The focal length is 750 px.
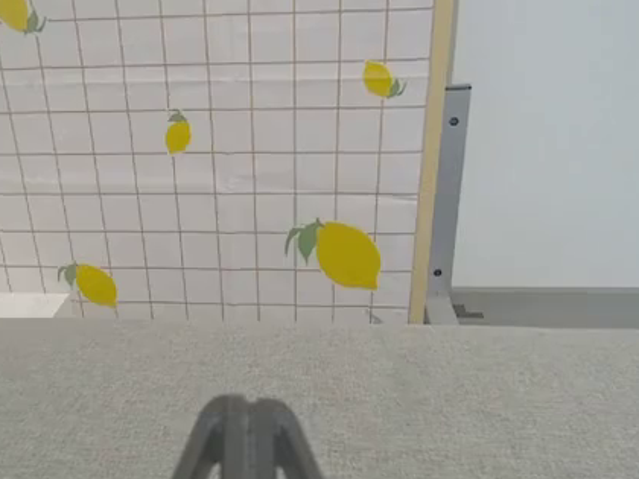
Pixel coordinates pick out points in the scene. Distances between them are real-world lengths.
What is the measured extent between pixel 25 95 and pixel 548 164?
2.295ft

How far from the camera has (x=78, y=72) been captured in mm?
898

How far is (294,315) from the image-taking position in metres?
1.00

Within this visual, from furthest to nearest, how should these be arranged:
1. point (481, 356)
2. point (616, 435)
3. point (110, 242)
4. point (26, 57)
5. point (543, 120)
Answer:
point (543, 120), point (110, 242), point (26, 57), point (481, 356), point (616, 435)

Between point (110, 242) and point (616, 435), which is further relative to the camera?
point (110, 242)

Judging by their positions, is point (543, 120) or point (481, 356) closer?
point (481, 356)

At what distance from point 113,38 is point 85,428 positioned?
64.6 cm

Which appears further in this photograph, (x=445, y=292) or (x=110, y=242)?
(x=445, y=292)

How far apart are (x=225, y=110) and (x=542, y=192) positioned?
475mm

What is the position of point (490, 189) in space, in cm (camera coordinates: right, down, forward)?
(23.6, -6.6, 111.7)

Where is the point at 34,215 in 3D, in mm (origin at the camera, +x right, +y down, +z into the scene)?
(-375, -33, 966)

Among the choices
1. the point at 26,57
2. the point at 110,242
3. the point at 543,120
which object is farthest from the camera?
the point at 543,120

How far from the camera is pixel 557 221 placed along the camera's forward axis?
3.711 feet

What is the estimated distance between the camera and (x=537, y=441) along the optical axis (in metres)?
0.34

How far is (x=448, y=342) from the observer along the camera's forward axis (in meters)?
0.43

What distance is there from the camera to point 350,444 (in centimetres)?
32.8

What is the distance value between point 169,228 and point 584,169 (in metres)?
0.57

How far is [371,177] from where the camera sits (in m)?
0.93

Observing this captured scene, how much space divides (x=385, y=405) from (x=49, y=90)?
70.0 centimetres

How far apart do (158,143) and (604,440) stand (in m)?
0.70

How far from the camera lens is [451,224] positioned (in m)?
1.10

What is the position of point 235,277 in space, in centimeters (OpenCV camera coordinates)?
(-11.1, 5.1, 98.5)

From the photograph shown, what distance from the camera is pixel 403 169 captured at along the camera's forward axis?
0.93m
